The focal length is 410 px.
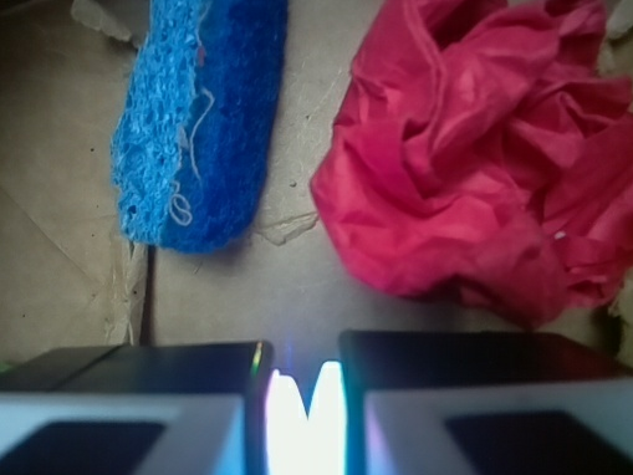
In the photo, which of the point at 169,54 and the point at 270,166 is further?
the point at 270,166

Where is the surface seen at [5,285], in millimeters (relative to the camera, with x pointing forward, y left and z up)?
(99, 81, -13)

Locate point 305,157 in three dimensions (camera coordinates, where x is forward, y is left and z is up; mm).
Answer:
(97, 3, 19)

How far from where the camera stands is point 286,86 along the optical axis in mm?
97

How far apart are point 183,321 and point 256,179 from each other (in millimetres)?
38

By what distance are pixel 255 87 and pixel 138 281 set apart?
0.05m

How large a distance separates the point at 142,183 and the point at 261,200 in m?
0.03

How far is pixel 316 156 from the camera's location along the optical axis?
0.10 metres

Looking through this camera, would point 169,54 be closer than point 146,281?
Yes

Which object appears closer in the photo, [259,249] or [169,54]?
[169,54]

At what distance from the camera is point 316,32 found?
0.314ft

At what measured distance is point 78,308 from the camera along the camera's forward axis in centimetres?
9.7

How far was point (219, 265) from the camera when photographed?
0.318 ft

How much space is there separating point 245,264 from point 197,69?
1.76 inches

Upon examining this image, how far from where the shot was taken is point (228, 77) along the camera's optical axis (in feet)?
0.24

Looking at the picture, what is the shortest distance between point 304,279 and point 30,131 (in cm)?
8.1

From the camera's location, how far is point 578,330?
9.0cm

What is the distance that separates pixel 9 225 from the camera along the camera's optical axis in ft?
0.33

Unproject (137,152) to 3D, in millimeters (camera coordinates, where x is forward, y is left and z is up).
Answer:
(75, 34, 16)

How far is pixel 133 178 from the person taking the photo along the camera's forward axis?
7.5cm

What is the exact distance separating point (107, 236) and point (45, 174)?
0.02 metres
